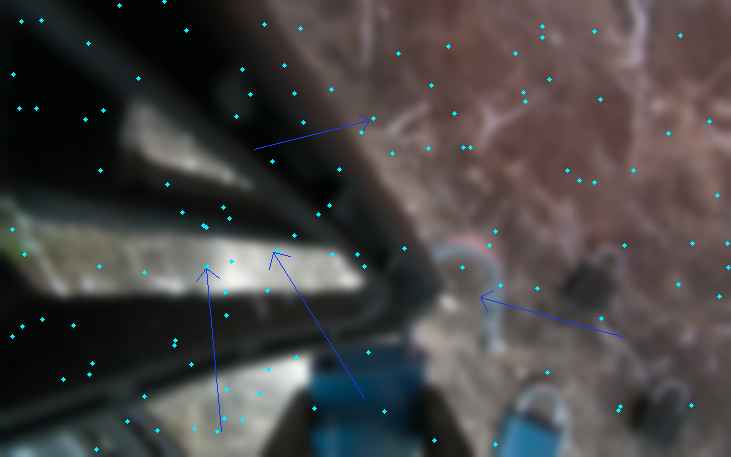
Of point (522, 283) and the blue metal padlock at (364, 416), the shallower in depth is the blue metal padlock at (364, 416).
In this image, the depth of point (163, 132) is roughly 0.233 meters.
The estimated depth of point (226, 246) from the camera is 0.232 meters.
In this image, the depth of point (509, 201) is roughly 0.236 meters.
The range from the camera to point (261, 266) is 0.232 meters.
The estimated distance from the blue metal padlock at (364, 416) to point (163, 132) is 0.260 meters.
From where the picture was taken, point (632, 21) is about 0.241 meters away.
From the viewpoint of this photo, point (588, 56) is 0.240 meters away.
